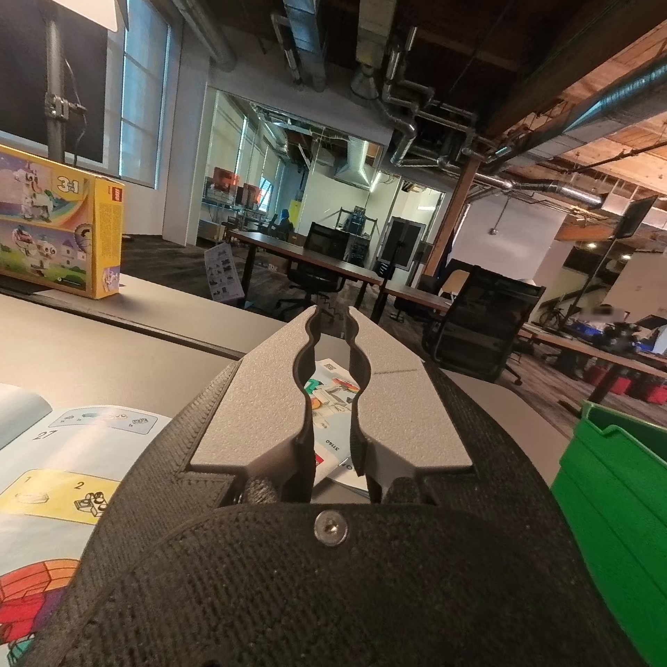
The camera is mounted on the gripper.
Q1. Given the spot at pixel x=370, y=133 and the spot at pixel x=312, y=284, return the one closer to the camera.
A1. spot at pixel x=312, y=284

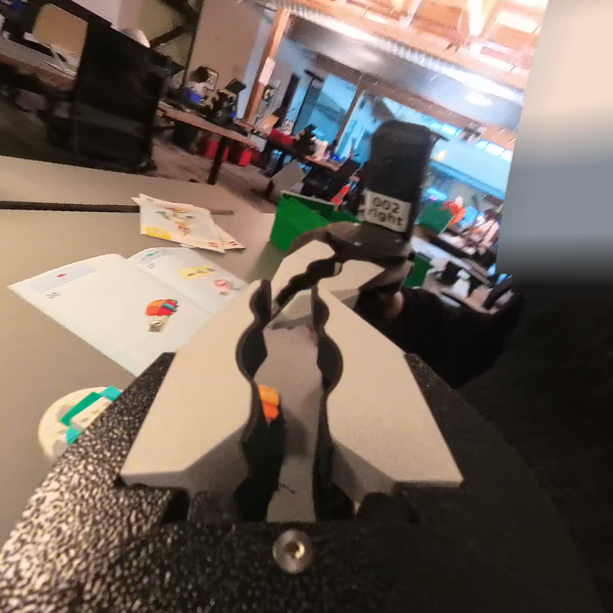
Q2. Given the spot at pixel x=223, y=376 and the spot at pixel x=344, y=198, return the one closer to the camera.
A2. spot at pixel x=223, y=376

